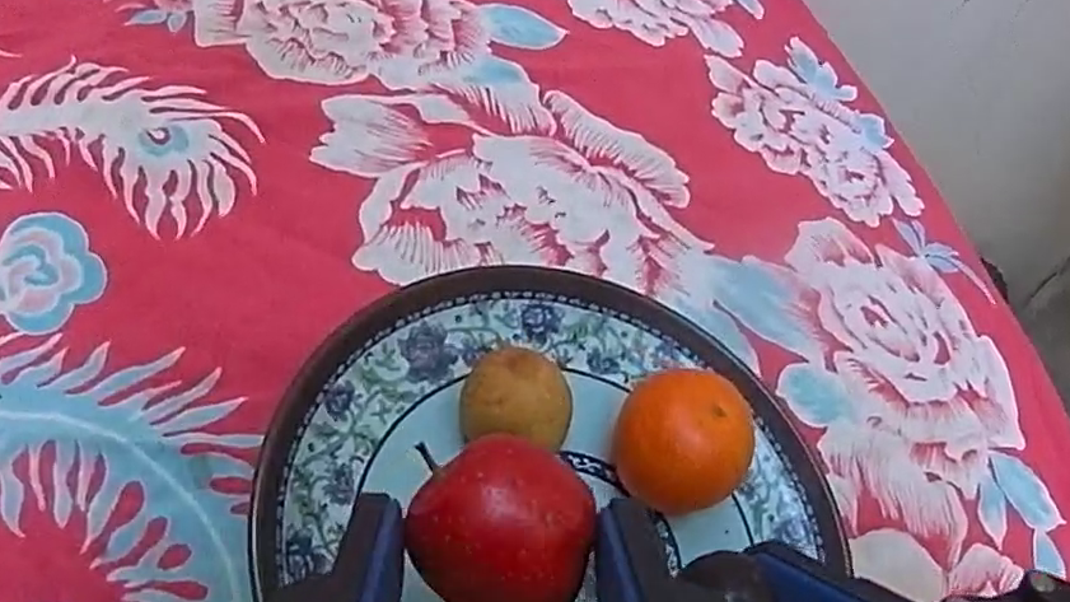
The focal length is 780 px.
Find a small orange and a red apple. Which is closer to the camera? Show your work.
Small orange: pixel (683, 439), depth: about 17.0 cm
Red apple: pixel (499, 526), depth: about 11.3 cm
Depths: 11.3 < 17.0
Closer to the camera: red apple
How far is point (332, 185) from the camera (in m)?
0.22
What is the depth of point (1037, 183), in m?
0.72
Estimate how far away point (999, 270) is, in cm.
87.0
